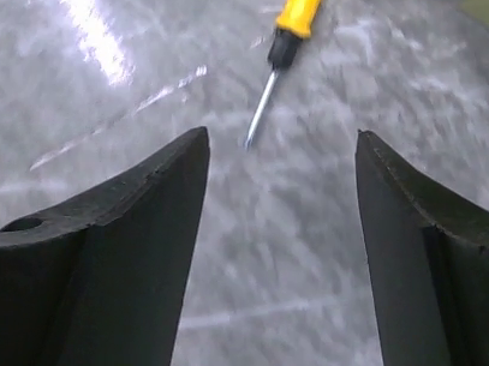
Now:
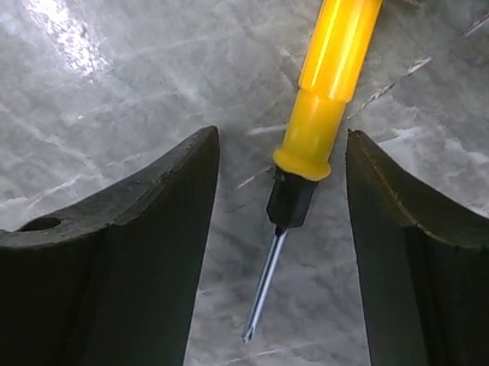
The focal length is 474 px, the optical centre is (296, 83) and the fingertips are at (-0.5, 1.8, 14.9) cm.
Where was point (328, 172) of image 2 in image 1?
[309, 34]
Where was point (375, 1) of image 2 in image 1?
out of view
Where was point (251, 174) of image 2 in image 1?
[260, 37]
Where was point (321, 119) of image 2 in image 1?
out of view
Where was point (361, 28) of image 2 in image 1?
out of view
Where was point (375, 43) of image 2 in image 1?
out of view
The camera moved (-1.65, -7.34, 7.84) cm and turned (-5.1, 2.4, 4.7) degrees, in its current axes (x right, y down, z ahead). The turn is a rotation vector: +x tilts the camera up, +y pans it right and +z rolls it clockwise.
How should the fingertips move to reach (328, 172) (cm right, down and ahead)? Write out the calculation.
Match in image 1: (309, 34)
Lens distortion: small
Corrected for the turn = (309, 34) rotated by (5.1, -2.4, -4.7) degrees = (283, -9)
Shift in y = -9 - 172 = -181 px
Pixels from centre = -9 - 83 = -92 px
Depth = (focal length * move down - pixels from centre * move ahead) / shift = (474 * (-7.34) - (-92) * 7.84) / (-181) = (-3479.16 - (-721.28)) / (-181) = -2757.88 / (-181) = 15.2 cm
Right of the camera = (x - centre x) * depth / focal length = (328 - 296) * 15.2 / 474 = 1.0 cm
Down from the camera = (y - centre y) * depth / focal length = (172 - 83) * 15.2 / 474 = 2.9 cm
From the fingertips = (right, down, depth) - fingertips = (1.0, 2.9, 15.2) - (-0.5, 1.8, 14.9) = (1.5, 1.1, 0.3) cm
If I closed now, would that point be between the fingertips? yes
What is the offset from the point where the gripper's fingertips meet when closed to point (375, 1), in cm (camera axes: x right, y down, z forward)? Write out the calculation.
Match in image 1: out of view, so can't triangulate
Estimated depth ≈ 14.2 cm
Right of the camera = (x - centre x) * depth / focal length = (375 - 296) * 14.2 / 474 = 2.4 cm
Down from the camera = (y - centre y) * depth / focal length = (1 - 83) * 14.2 / 474 = -2.5 cm
From the fingertips = (right, down, depth) - fingertips = (2.4, -2.5, 14.2) - (-0.5, 1.8, 14.9) = (2.9, -4.3, -0.7) cm
If I closed now, would that point be between the fingertips? no
